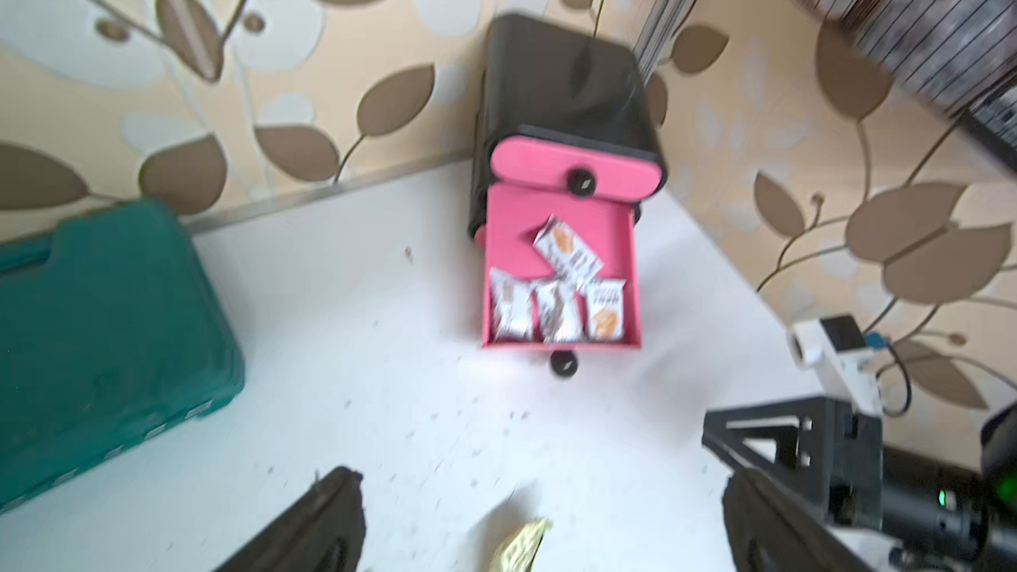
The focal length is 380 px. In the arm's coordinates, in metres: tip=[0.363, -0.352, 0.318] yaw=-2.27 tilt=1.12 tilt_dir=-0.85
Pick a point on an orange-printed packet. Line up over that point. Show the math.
Orange-printed packet: pixel (558, 243)
Spot straight below the gripper: (442, 542)
Error right in the image ≈ 0.077 m
Error up in the image ≈ 0.253 m
Image right, in the arm's axes = (cos(yaw), sin(yaw)) = (cos(-2.27), sin(-2.27)) = (-0.644, -0.765)
Image up, in the arm's axes = (-sin(yaw), cos(yaw)) = (0.765, -0.644)
Move = error right · image right + error up · image up = 0.077 · (-0.644, -0.765) + 0.253 · (0.765, -0.644) = (0.144, -0.222) m
Target = tip + move = (0.363, -0.352) + (0.144, -0.222) = (0.507, -0.574) m
Distance to move = √(0.144² + (-0.222)²) = 0.265 m
Lined up already (within 0.02 m)? 0.265 ≥ 0.02, so no
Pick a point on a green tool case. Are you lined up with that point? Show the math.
Green tool case: pixel (120, 353)
Spot straight below the gripper: (442, 542)
Error right in the image ≈ -0.256 m
Error up in the image ≈ 0.104 m
Image right, in the arm's axes = (cos(yaw), sin(yaw)) = (cos(-2.27), sin(-2.27)) = (-0.644, -0.765)
Image up, in the arm's axes = (-sin(yaw), cos(yaw)) = (0.765, -0.644)
Move = error right · image right + error up · image up = -0.256 · (-0.644, -0.765) + 0.104 · (0.765, -0.644) = (0.244, 0.129) m
Target = tip + move = (0.363, -0.352) + (0.244, 0.129) = (0.607, -0.223) m
Distance to move = √(0.244² + 0.129²) = 0.276 m
Lined up (within 0.02 m)? 0.276 ≥ 0.02, so no
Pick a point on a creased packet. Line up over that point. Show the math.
Creased packet: pixel (512, 308)
Spot straight below the gripper: (442, 542)
Error right in the image ≈ 0.035 m
Error up in the image ≈ 0.182 m
Image right, in the arm's axes = (cos(yaw), sin(yaw)) = (cos(-2.27), sin(-2.27)) = (-0.644, -0.765)
Image up, in the arm's axes = (-sin(yaw), cos(yaw)) = (0.765, -0.644)
Move = error right · image right + error up · image up = 0.035 · (-0.644, -0.765) + 0.182 · (0.765, -0.644) = (0.117, -0.144) m
Target = tip + move = (0.363, -0.352) + (0.117, -0.144) = (0.480, -0.496) m
Distance to move = √(0.117² + (-0.144)²) = 0.186 m
Lined up already (within 0.02 m)? 0.186 ≥ 0.02, so no
